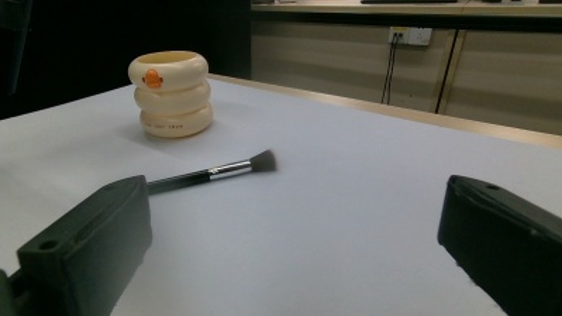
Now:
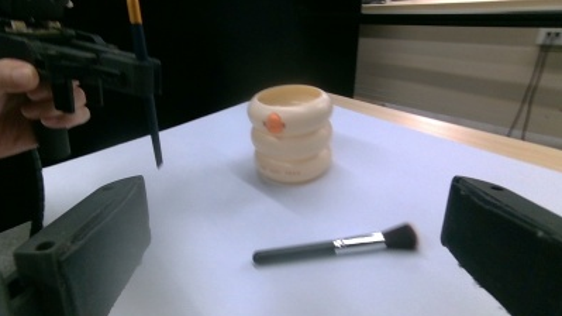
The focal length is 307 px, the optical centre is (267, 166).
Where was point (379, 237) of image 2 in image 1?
[247, 163]
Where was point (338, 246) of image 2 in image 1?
[212, 172]
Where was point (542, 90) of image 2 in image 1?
[396, 79]
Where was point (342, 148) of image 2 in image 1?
[225, 111]
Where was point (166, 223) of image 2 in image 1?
[48, 179]
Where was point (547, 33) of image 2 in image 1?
[394, 33]
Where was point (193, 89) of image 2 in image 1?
[80, 79]
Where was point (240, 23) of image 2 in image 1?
[128, 11]
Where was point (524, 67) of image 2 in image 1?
[382, 60]
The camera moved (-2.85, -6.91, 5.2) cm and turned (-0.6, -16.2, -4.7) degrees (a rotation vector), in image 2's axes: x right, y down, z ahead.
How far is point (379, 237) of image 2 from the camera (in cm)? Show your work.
In image 1: (247, 163)
Lens distortion: small
Corrected for the turn = (247, 163) rotated by (0.6, 16.2, 4.7) degrees = (335, 162)
Shift in y = 162 - 237 = -75 px
Pixels from centre = 162 - 166 = -4 px
Depth = (focal length * move down - pixels from centre * move ahead) / shift = (307 * (-6.91) - (-4) * 5.2) / (-75) = (-2121.37 - (-20.8)) / (-75) = -2100.57 / (-75) = 28.0 cm
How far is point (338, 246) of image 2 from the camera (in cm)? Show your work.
In image 1: (212, 172)
Lens distortion: small
Corrected for the turn = (212, 172) rotated by (0.6, 16.2, 4.7) degrees = (299, 168)
Shift in y = 168 - 246 = -78 px
Pixels from centre = 168 - 166 = 2 px
Depth = (focal length * move down - pixels from centre * move ahead) / shift = (307 * (-6.91) - 2 * 5.2) / (-78) = (-2121.37 - 10.4) / (-78) = -2131.77 / (-78) = 27.3 cm
